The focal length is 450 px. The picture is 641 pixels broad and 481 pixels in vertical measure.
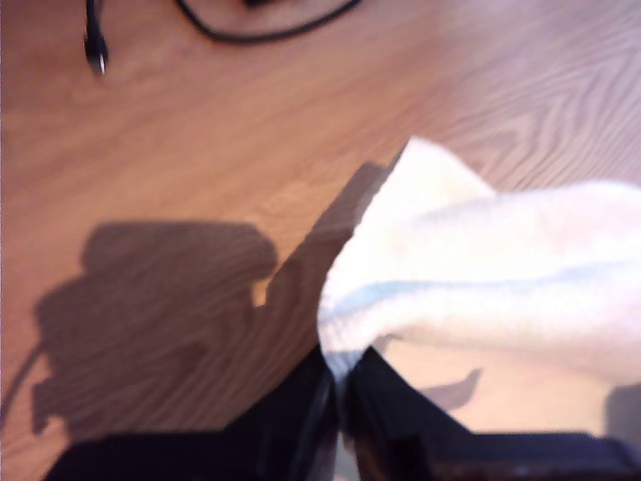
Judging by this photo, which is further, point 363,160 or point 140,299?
point 363,160

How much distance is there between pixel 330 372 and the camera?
0.105 m

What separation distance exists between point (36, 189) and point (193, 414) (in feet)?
0.460

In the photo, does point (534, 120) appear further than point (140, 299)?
Yes

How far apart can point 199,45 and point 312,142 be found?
94 mm

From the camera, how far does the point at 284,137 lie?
0.871 ft

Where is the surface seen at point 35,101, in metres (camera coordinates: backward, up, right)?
(-0.251, 0.080, -0.161)

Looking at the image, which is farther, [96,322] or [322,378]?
[96,322]

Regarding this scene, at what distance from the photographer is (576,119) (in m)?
0.301

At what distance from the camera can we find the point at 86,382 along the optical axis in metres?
0.206

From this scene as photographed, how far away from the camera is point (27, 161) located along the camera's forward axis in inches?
9.39

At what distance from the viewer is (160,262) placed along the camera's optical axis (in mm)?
230

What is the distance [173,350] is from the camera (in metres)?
0.216

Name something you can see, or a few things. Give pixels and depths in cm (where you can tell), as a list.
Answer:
- wooden table (180, 151): 25.3 cm
- fluffy white terry tea towel (481, 280)

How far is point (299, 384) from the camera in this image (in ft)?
0.321

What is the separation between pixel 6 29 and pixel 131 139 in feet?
0.353

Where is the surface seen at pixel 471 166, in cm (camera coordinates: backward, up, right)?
(-27.7, 4.8, 8.8)

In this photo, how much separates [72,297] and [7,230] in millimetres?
49
